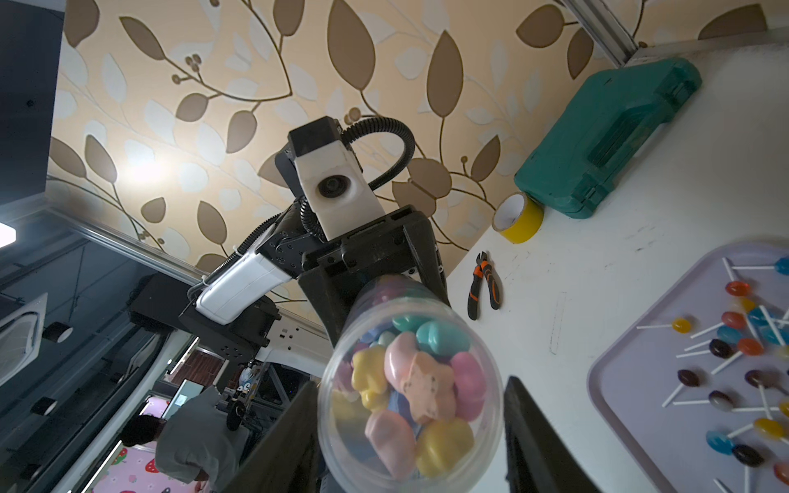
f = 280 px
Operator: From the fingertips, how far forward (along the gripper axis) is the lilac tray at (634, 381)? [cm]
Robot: 14 centimetres
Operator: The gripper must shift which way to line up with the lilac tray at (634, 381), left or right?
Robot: Right
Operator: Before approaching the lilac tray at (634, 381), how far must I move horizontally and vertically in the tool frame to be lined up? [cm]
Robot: 25 centimetres right, 17 centimetres down
